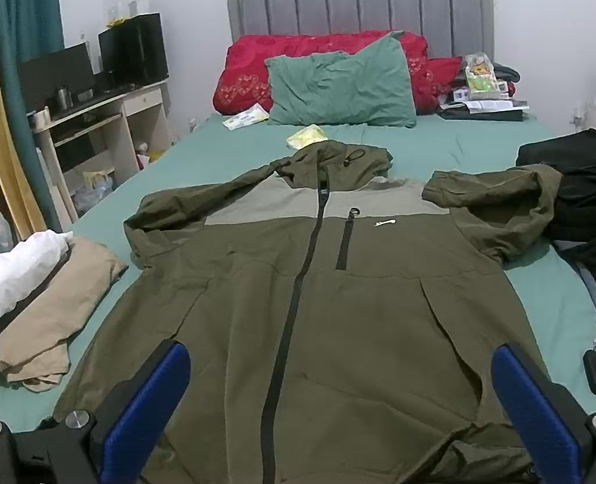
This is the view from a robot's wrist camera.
**Which is closer to where the photo was taken from, pixel <523, 407> or pixel <291, 483>?**
pixel <523, 407>

**Which is closer to where the photo was taken from, pixel <412, 318> or pixel <430, 206>?**
pixel <412, 318>

**Which is closer to where the photo was taken from, pixel <264, 10> or pixel <253, 245>?**
pixel <253, 245>

**how far away is pixel <532, 32> from the camera in this shot**
1.438 m

**Please compute the straight-line distance between pixel <291, 483> and pixel <253, 245>.**
0.440 m

